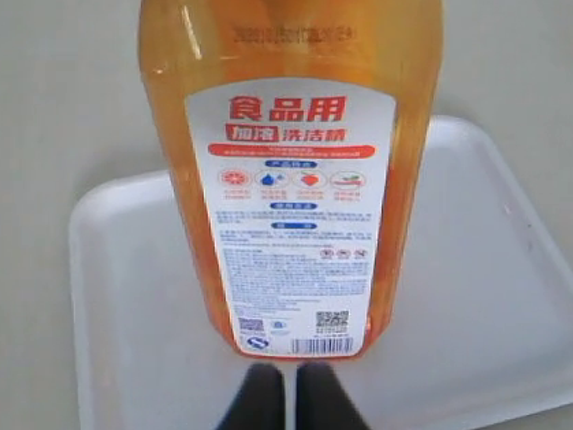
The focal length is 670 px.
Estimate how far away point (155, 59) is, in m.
0.188
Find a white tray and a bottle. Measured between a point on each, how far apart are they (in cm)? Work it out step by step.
White tray: pixel (495, 338), depth ~ 35.4 cm
Bottle: pixel (291, 41), depth ~ 18.0 cm
Difference in the image plane ~ 15.1 cm
Depth difference = 35.4 - 18.0 = 17.4 cm
Straight-line distance = sqrt(difference in the image plane**2 + depth difference**2) = sqrt(15.1**2 + 17.4**2) = 23.0 cm
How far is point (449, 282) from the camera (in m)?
0.375
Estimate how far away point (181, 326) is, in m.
0.359
